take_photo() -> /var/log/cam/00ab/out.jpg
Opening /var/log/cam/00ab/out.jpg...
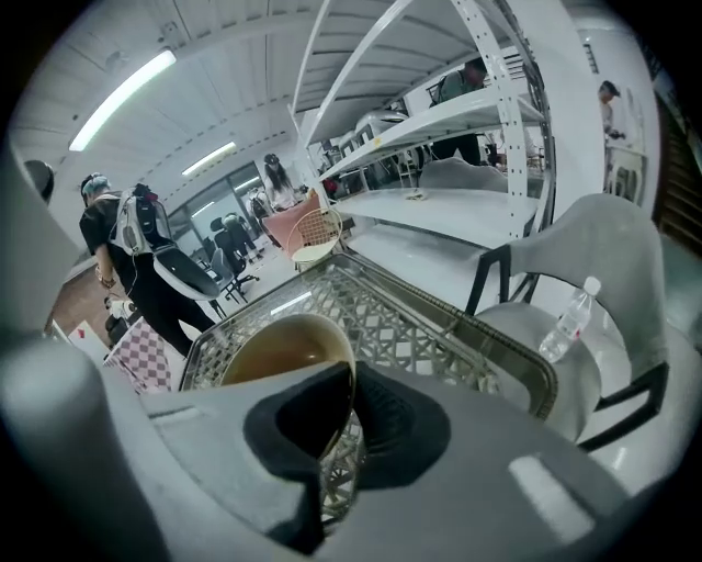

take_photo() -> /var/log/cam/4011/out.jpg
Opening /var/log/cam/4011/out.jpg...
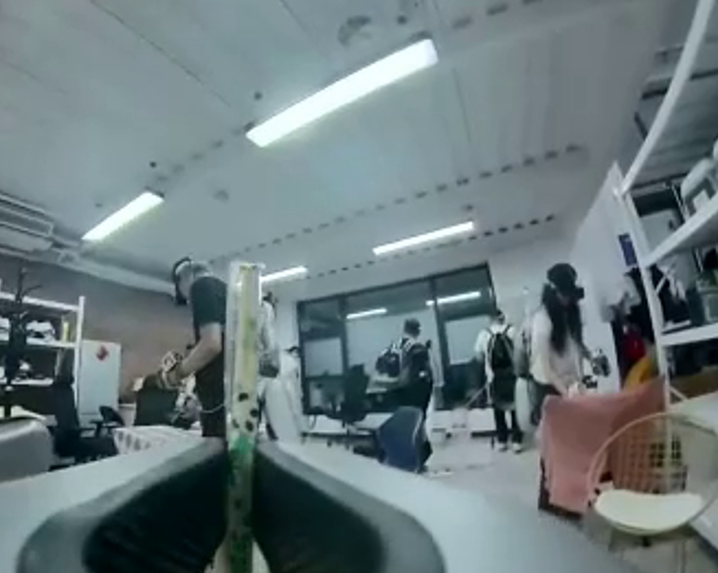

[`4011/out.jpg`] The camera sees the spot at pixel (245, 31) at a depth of 58.7 in.
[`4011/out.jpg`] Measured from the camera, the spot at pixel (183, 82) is 65.8 in away.
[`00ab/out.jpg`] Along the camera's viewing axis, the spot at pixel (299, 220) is 59.5 in out.
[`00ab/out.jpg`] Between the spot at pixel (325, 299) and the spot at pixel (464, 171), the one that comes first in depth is the spot at pixel (325, 299).
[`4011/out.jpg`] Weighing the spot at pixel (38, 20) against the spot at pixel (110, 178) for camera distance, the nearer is the spot at pixel (38, 20).
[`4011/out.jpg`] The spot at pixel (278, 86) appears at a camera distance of 76.6 in.
